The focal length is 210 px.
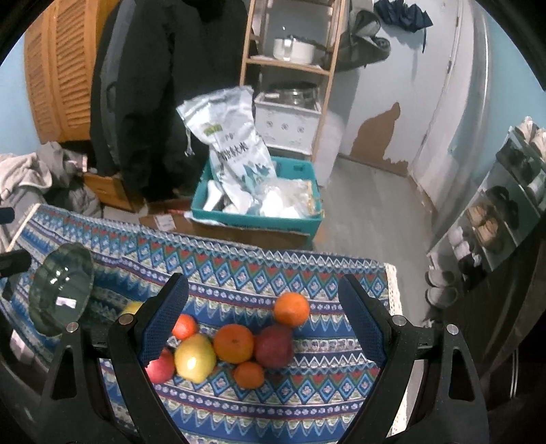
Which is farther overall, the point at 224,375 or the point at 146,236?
the point at 146,236

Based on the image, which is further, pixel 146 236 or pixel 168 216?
pixel 168 216

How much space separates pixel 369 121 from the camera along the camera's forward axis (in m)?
1.291

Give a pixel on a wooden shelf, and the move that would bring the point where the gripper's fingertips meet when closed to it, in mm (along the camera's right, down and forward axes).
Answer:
(289, 64), offset (83, -543, 413)

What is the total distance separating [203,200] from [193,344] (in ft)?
1.380

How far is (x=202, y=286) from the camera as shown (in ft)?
1.252

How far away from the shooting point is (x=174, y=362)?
0.819ft

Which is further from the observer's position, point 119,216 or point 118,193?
point 119,216

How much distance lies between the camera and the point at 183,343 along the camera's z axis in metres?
0.270

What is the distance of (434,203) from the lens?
1232mm

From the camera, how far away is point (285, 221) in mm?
544

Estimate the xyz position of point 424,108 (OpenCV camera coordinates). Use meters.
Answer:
(1.206, -0.847, 1.068)

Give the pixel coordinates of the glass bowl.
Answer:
(61,289)

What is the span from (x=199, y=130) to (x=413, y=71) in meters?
1.516

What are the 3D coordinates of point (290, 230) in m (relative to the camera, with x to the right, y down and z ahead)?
(0.072, 0.026, 0.569)

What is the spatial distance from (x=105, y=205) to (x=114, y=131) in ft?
2.108

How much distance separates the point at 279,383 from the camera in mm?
277

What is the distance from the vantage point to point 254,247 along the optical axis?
17.62 inches

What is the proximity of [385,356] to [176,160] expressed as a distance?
0.728m
